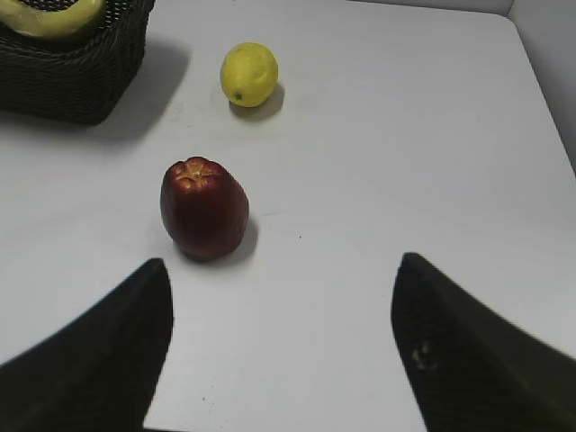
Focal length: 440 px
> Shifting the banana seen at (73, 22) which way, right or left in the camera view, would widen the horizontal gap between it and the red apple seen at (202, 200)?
left
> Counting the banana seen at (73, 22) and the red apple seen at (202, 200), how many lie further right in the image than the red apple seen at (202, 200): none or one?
none
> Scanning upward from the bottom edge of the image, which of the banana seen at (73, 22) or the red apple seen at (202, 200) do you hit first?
the red apple
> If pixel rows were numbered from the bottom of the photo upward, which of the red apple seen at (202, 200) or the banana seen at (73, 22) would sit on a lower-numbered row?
the red apple
